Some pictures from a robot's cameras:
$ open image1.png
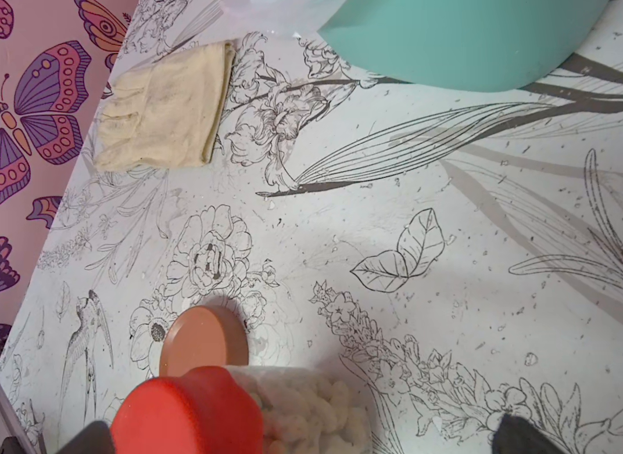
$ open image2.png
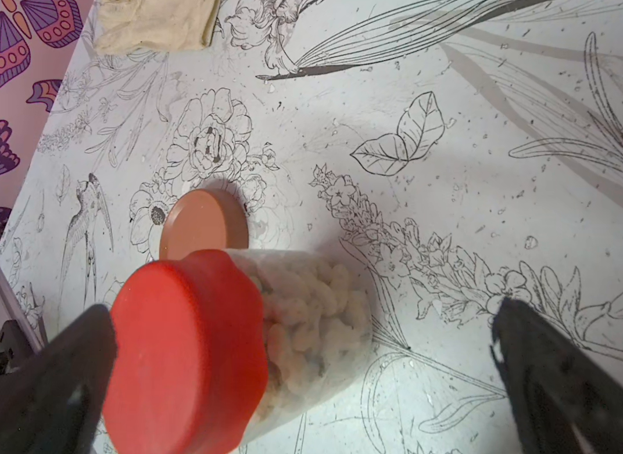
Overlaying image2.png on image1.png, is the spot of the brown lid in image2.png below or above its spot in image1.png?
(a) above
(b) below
(a) above

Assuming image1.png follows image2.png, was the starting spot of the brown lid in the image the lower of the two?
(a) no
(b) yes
(a) no

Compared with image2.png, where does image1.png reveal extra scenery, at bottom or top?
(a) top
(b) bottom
(a) top

